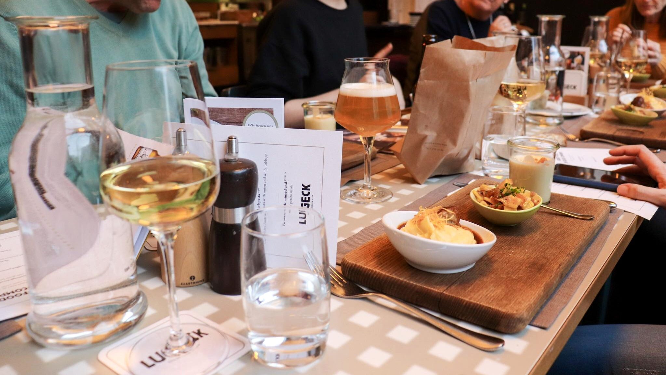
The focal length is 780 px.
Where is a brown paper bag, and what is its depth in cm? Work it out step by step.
Pixel: (452, 104)
Endpoints: (419, 183), (481, 38)
Size in pixels = sqrt((481 - 419)^2 + (183 - 38)^2) = 158 px
Actual size: about 19.9 cm
Depth = focal length * actual size / size in pixels = 780 * 19.9 / 158 = 98.2 cm
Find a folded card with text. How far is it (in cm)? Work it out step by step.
Pixel: (284, 167)
Endpoints: (166, 123), (339, 193)
Size in pixels = sqrt((339 - 166)^2 + (193 - 123)^2) = 187 px
Actual size: about 17.0 cm
Depth = focal length * actual size / size in pixels = 780 * 17.0 / 187 = 70.9 cm
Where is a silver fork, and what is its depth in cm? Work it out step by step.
Pixel: (439, 324)
Endpoints: (331, 279), (501, 346)
Size in pixels = sqrt((501 - 331)^2 + (346 - 279)^2) = 183 px
Actual size: about 14.4 cm
Depth = focal length * actual size / size in pixels = 780 * 14.4 / 183 = 61.4 cm
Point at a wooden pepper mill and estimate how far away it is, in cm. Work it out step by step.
Pixel: (230, 218)
Endpoints: (220, 293), (238, 139)
Size in pixels = sqrt((238 - 220)^2 + (293 - 139)^2) = 155 px
Actual size: about 12.8 cm
Depth = focal length * actual size / size in pixels = 780 * 12.8 / 155 = 64.4 cm
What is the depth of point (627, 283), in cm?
122.3
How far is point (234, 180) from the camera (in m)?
0.631
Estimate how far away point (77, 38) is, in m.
0.575
